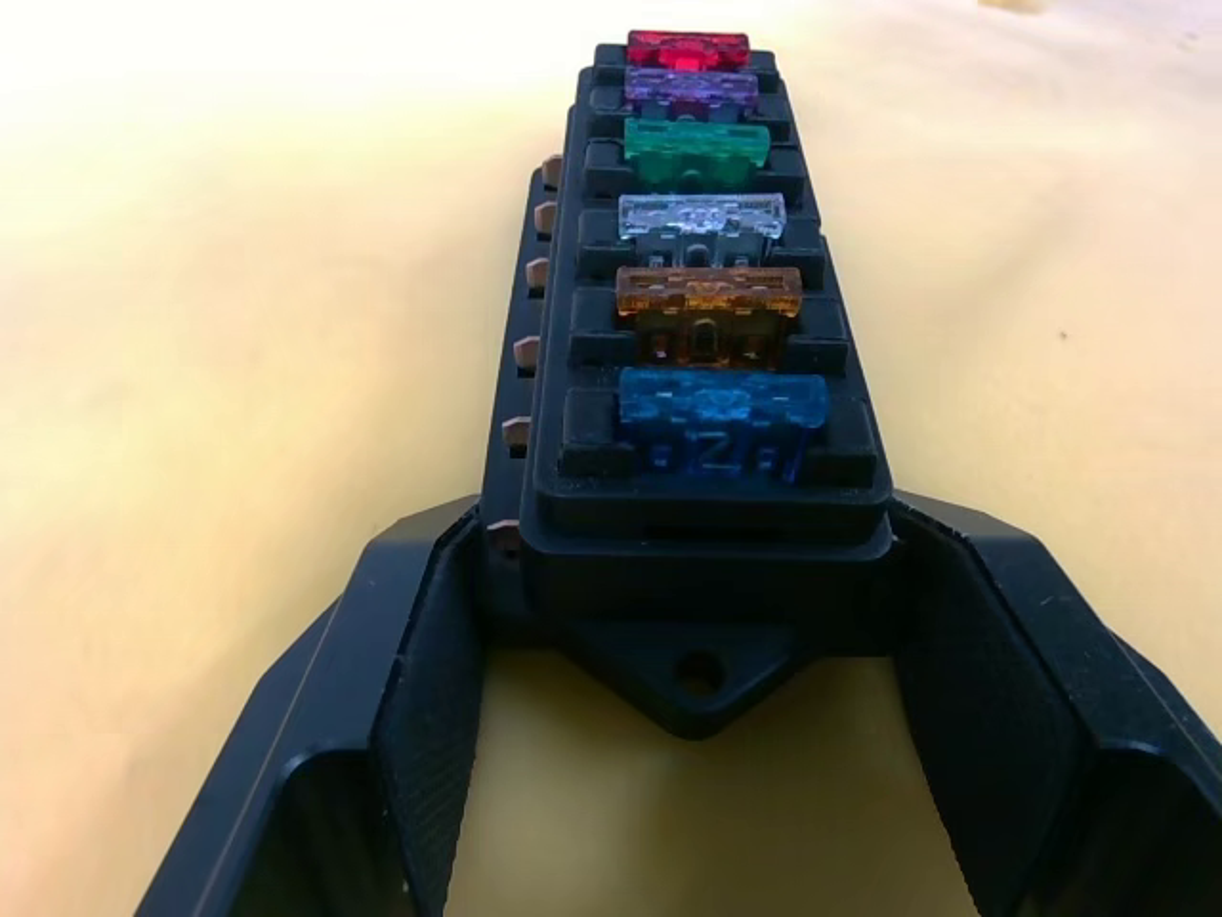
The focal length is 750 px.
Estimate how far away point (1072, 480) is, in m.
0.110
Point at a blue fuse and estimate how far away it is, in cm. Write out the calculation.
Position in the image: (694, 421)
Endpoints: (619, 417), (819, 430)
Size in the image = sqrt((819 - 619)**2 + (430 - 417)**2) = 200 px
Physical size ~ 2.0 cm
Distance = focal length * physical size / size in the image = 750 * 2.0 / 200 = 7.5 cm
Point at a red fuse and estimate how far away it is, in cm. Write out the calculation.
Position in the image: (652, 48)
Endpoints: (629, 49), (749, 53)
Size in the image = sqrt((749 - 629)**2 + (53 - 49)**2) = 120 px
Physical size ~ 2.3 cm
Distance = focal length * physical size / size in the image = 750 * 2.3 / 120 = 14.4 cm
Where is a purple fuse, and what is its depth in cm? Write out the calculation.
Position in the image: (684, 90)
Endpoints: (624, 90), (756, 96)
Size in the image = sqrt((756 - 624)**2 + (96 - 90)**2) = 132 px
Physical size ~ 2.2 cm
Distance = focal length * physical size / size in the image = 750 * 2.2 / 132 = 12.5 cm
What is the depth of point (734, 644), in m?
0.080
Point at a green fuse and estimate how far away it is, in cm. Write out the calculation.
Position in the image: (676, 153)
Endpoints: (624, 153), (767, 158)
Size in the image = sqrt((767 - 624)**2 + (158 - 153)**2) = 143 px
Physical size ~ 2.2 cm
Distance = focal length * physical size / size in the image = 750 * 2.2 / 143 = 11.5 cm
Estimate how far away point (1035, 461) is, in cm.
11.2
